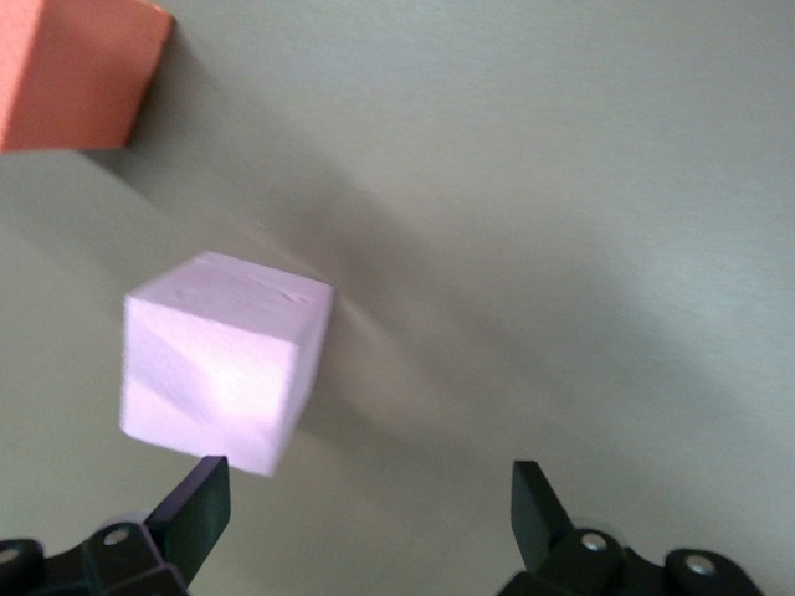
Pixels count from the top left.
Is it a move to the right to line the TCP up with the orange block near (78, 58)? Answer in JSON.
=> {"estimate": false}
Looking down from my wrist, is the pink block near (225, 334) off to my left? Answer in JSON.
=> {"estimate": true}
